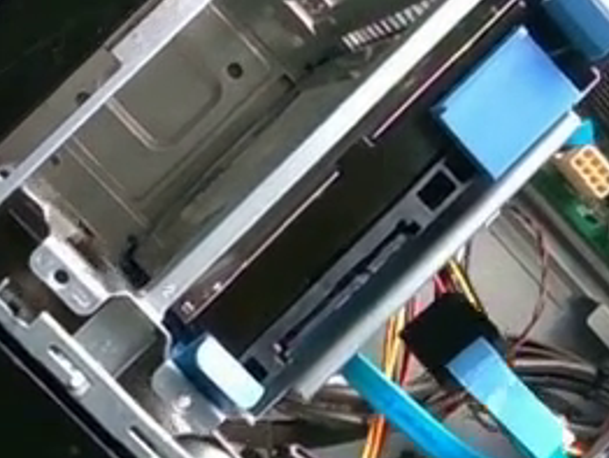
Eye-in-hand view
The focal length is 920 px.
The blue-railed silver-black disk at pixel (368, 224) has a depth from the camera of 7.9 in.
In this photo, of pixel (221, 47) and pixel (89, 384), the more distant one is pixel (221, 47).
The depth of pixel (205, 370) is 7.2 in.
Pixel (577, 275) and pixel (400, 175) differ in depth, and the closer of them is pixel (400, 175).
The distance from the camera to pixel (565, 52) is 8.0 in.
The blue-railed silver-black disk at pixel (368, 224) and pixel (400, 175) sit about 0.5 in from each other.
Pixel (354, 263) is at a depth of 7.9 in.
